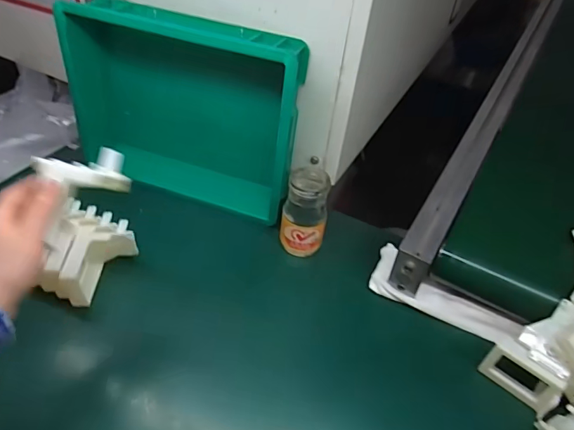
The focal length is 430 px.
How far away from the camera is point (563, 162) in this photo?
31.41 inches

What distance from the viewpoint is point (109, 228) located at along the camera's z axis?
1.808ft

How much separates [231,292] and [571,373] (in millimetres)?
393

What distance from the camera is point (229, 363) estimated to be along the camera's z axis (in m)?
0.55

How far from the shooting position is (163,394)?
514 millimetres

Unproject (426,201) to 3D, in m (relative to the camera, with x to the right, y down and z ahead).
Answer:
(0.185, -0.018, 0.577)

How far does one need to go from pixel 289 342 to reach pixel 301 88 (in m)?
0.35

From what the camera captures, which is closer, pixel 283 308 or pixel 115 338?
pixel 115 338

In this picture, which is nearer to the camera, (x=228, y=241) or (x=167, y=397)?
(x=167, y=397)

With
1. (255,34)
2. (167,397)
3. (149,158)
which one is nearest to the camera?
(167,397)

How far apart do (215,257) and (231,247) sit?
0.03m

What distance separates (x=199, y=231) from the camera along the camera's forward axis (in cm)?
59.2

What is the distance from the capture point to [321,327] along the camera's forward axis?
1.900ft

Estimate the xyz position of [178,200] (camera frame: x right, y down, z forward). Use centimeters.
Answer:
(-14.9, -2.0, 59.6)

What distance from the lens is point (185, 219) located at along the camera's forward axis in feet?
1.94

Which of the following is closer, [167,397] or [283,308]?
[167,397]

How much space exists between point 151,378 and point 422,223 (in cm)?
38.3

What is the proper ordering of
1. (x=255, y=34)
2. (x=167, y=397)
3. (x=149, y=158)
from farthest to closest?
(x=149, y=158) → (x=255, y=34) → (x=167, y=397)

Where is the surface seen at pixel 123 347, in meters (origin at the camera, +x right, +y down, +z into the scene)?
(-0.196, 0.160, 0.520)

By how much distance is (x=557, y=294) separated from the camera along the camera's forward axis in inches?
19.37

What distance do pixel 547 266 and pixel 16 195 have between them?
57.4cm

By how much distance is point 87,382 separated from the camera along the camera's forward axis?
0.49 metres

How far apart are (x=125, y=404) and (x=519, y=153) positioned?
33.65 inches
